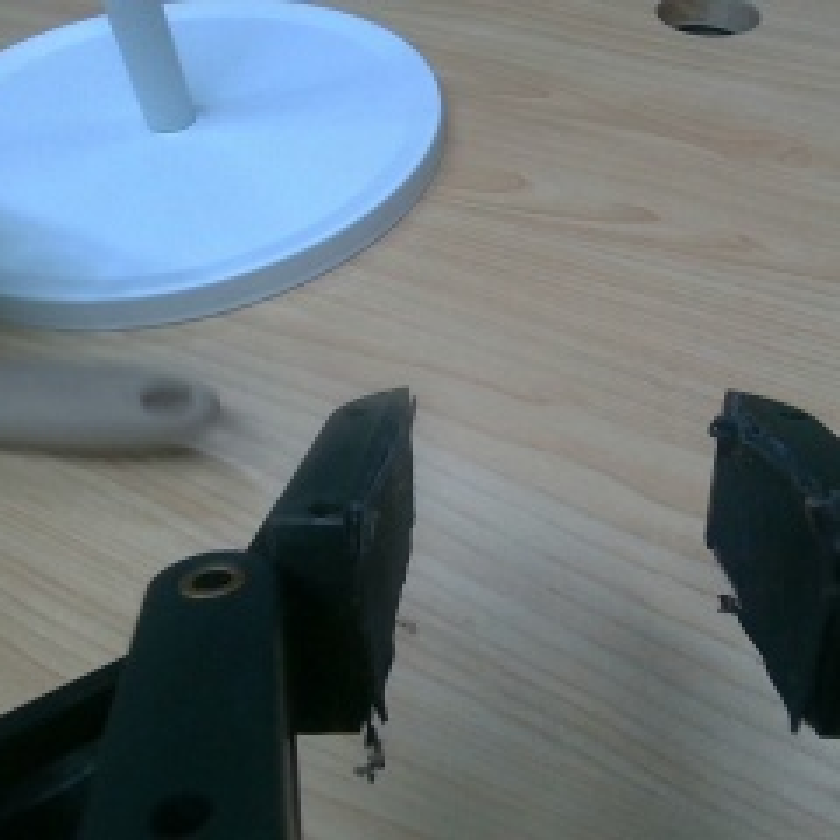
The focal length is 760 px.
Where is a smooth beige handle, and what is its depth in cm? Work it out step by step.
Pixel: (78, 411)
Endpoints: (14, 447), (18, 367)
Size in pixels = √((18 - 14)² + (447 - 367)²) = 80 px
Physical size ≈ 2.2 cm
Distance from the camera = focal length × physical size / size in pixels = 760 × 2.2 / 80 = 20.9 cm
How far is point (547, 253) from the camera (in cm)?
25.9
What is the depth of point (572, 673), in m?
0.171
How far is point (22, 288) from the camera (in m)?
0.236
